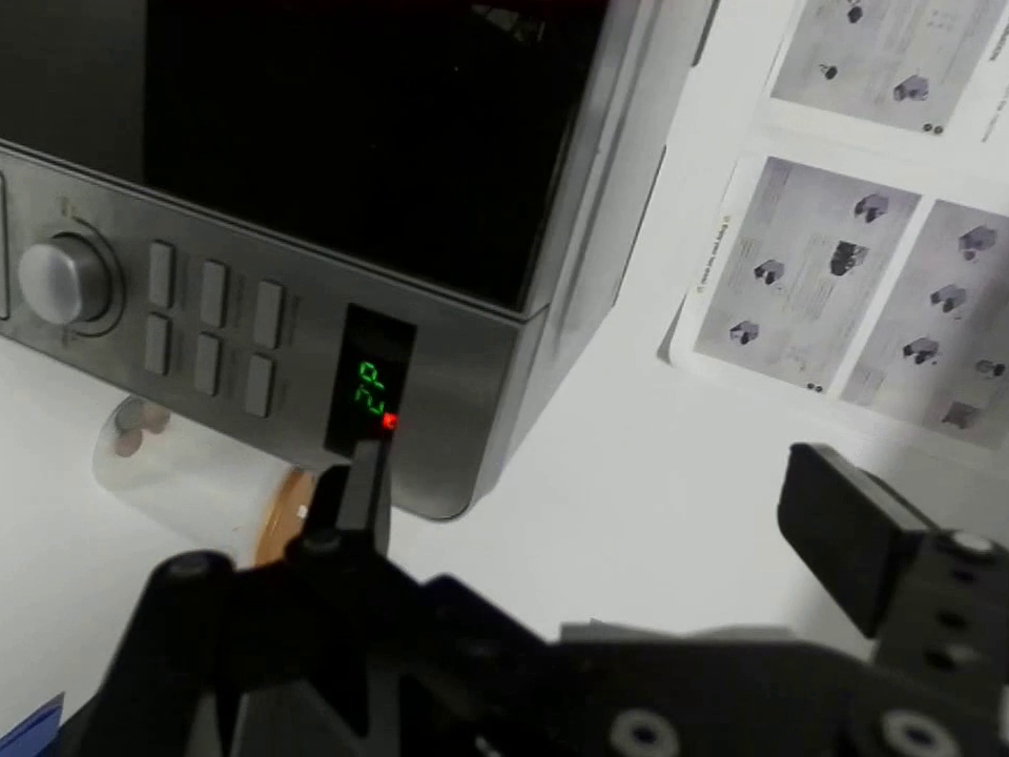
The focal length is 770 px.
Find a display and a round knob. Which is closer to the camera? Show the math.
Display: pixel (378, 338), depth ≈ 24.4 cm
Round knob: pixel (60, 271), depth ≈ 27.4 cm
Compare the depths: 24.4 < 27.4
Closer to the camera: display
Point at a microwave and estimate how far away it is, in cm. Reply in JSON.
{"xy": [289, 201], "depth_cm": 24.3}
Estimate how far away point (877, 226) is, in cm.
59.7
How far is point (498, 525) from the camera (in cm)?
79.8
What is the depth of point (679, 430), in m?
0.704
